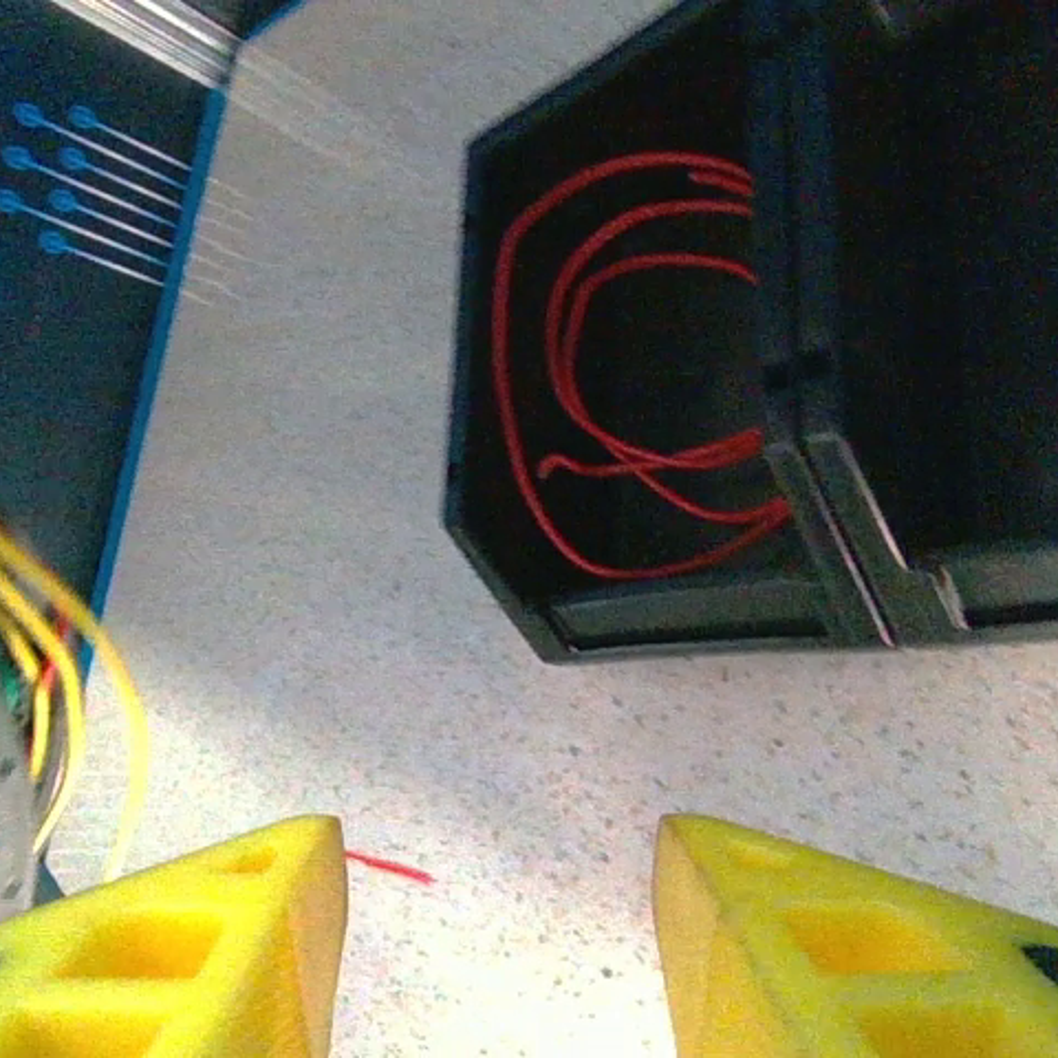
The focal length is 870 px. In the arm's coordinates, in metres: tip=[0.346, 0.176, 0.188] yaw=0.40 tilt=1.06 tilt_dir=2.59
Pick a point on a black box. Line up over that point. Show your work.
Black box: at (682, 624)
Spot straight below the gripper: (1021, 837)
Gap right in the image ≈ -0.067 m
Gap up in the image ≈ 0.059 m
Image right, in the arm's axes = (cos(yaw), sin(yaw)) = (cos(0.40), sin(0.40)) = (0.921, 0.389)
Image up, in the arm's axes = (-sin(yaw), cos(yaw)) = (-0.389, 0.921)
Move = gap right · image right + gap up · image up = -0.067 · (0.921, 0.389) + 0.059 · (-0.389, 0.921) = (-0.085, 0.028) m
New position = tip + move = (0.346, 0.176) + (-0.085, 0.028) = (0.261, 0.204) m
Distance to move = √((-0.085)² + 0.028²) = 0.089 m
Lined up already (within 0.02 m)? 0.089 ≥ 0.02, so no
